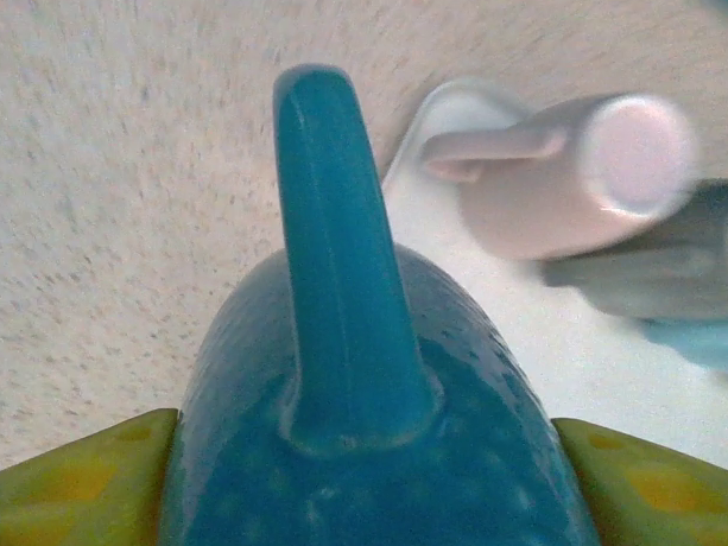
Estimate how far from the lens pixel (272,48) is. I need it in mm. Just the number.
270
Tell me if the teal mug near (342,349) is nearer to the camera than 40 millimeters.
nope
What distance separates pixel (418,139) from the camera? I need it in mm. Just the number.
281
how much further back is pixel (694,99) compared to pixel (149,375)
I need it in mm. Just the number.
61
Guess how far pixel (500,213) is from the lens. I need it in mm. Just the number.
246
What distance separates pixel (27,425) from the camera? I need it in mm. Just the number.
245
Along the viewing direction, how far away is pixel (74,89)? I need it in mm. Just the number.
252
Checking: how far is the teal mug near (342,349) from pixel (694,99)? I need it in mm. Just the number.
372
